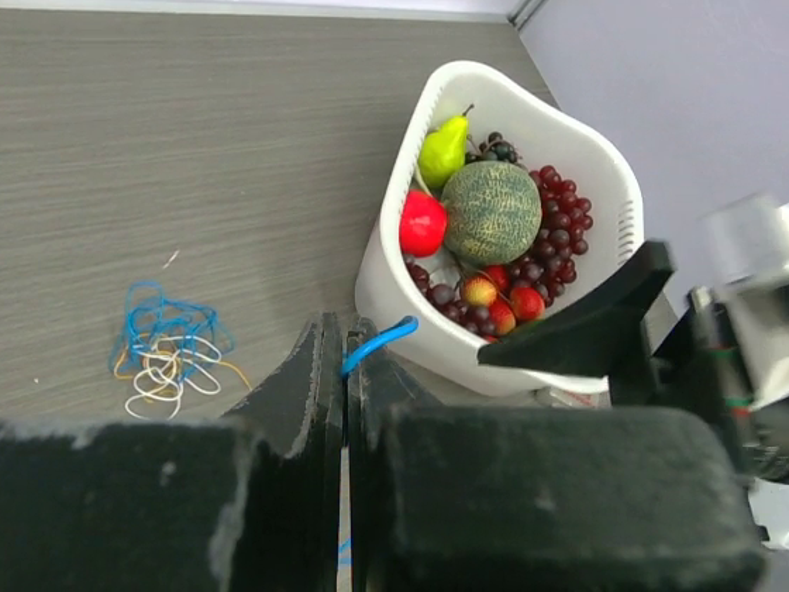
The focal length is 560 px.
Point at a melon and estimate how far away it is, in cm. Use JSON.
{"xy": [492, 203], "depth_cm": 59.2}
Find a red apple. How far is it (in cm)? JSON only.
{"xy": [424, 219], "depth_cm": 59.2}
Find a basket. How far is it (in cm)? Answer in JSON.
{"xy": [545, 134], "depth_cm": 67.5}
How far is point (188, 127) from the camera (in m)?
0.620
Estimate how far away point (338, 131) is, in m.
0.704
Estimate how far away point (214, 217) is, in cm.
58.5
